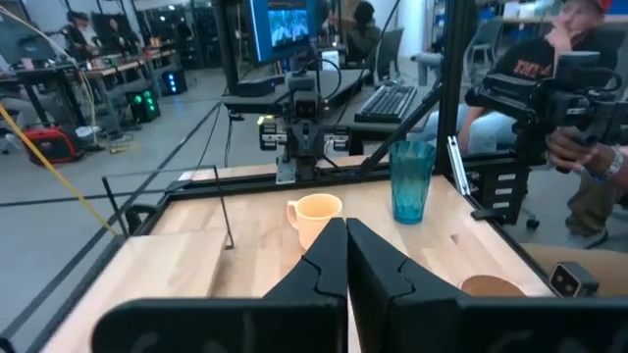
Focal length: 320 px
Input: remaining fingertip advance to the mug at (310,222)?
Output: 39.6cm in the pointing direction.
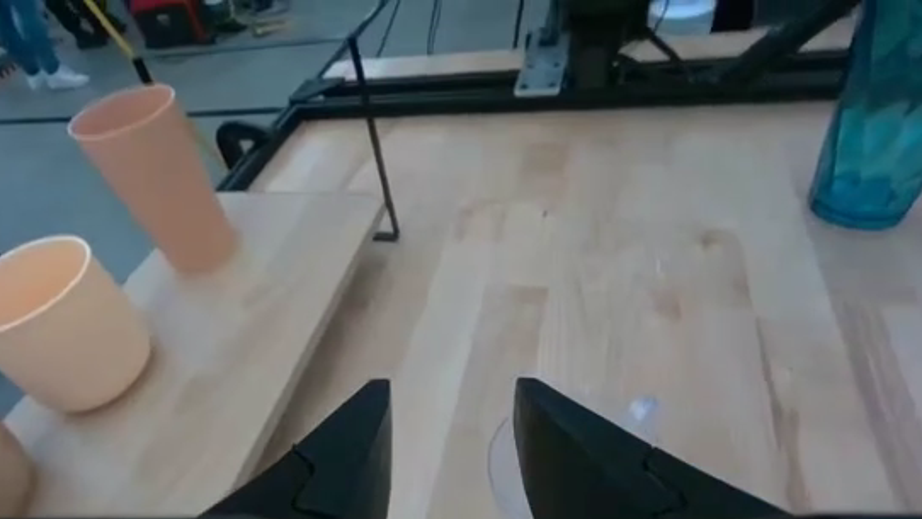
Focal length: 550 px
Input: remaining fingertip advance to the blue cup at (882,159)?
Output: 28.9cm in the pointing direction.
